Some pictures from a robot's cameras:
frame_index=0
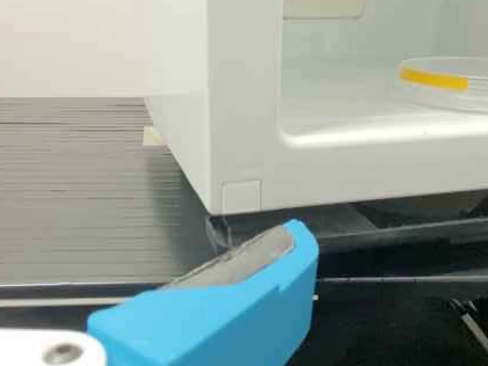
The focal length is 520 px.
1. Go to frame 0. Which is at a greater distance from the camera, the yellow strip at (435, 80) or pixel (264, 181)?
Probably the yellow strip at (435, 80).
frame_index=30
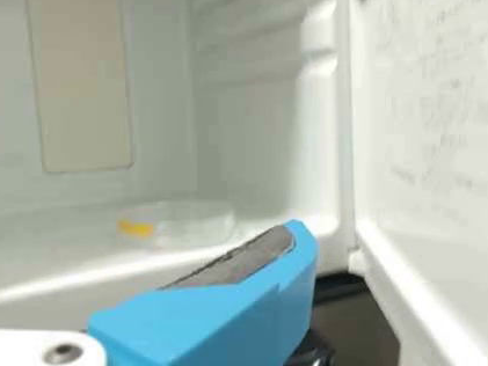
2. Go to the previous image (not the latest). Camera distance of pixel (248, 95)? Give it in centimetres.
Depth: 22.3 cm.
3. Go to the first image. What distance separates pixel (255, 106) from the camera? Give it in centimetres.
The camera is 22.5 cm from pixel (255, 106).
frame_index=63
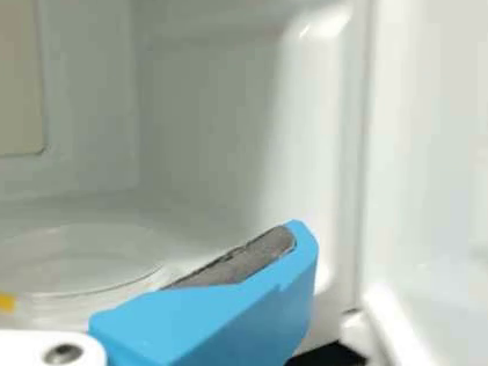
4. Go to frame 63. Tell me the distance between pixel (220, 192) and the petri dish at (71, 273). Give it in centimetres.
About 13.4 cm, straight-line.
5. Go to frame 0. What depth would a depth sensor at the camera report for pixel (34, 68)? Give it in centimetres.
Its depth is about 86.4 cm.
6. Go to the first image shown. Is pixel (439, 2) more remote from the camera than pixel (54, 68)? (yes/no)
No.
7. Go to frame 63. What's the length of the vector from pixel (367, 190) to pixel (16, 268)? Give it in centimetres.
Close to 16.7 cm.
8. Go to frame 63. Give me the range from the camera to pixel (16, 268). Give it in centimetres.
Roughly 23.8 cm from the viewpoint.
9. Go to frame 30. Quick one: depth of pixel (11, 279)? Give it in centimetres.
About 31.0 cm from the camera.
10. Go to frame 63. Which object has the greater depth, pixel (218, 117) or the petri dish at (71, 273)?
The more distant is pixel (218, 117).
